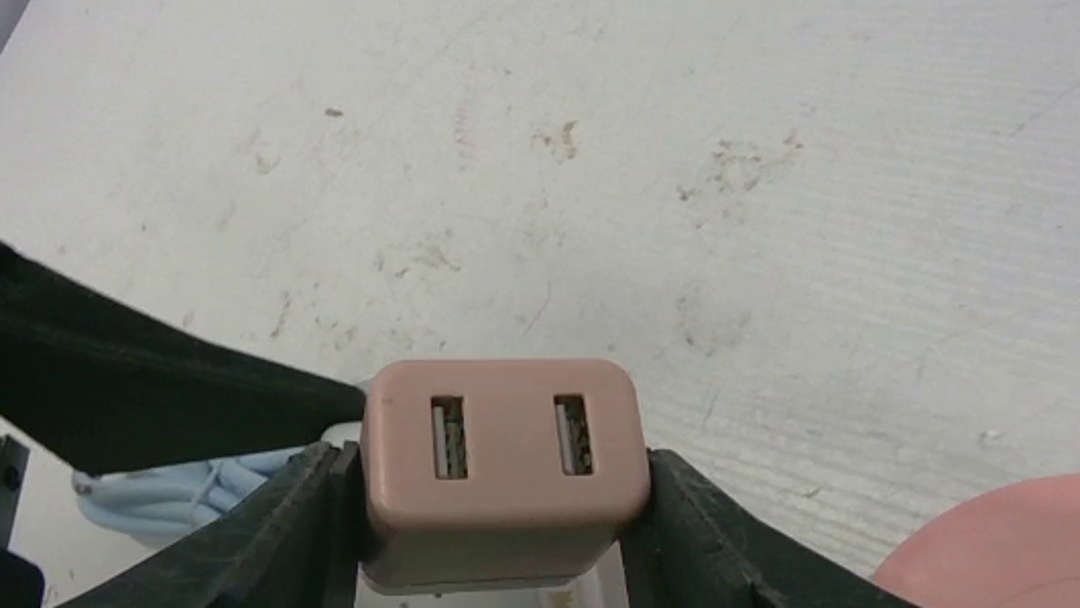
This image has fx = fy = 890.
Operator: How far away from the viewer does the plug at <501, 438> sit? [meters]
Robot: I'd estimate 0.124 m.
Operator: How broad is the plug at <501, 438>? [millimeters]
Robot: Just about 39 mm.
